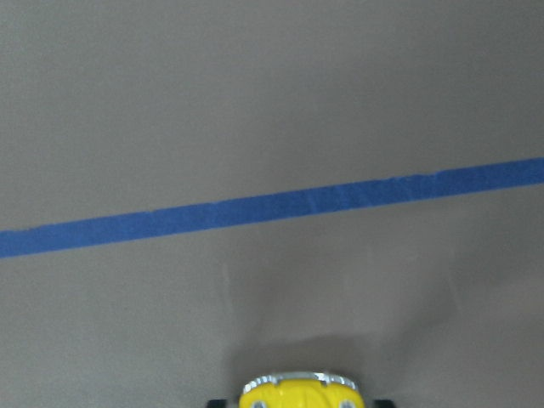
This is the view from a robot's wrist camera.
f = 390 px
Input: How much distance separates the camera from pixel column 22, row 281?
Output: 15.0 cm
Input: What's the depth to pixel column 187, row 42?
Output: 14.2 cm
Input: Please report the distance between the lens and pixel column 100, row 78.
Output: 14.2 cm
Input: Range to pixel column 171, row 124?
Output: 14.6 cm
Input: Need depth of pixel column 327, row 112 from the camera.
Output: 14.8 cm
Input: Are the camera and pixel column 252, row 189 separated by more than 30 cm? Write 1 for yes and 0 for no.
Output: 0
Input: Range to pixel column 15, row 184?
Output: 14.5 cm
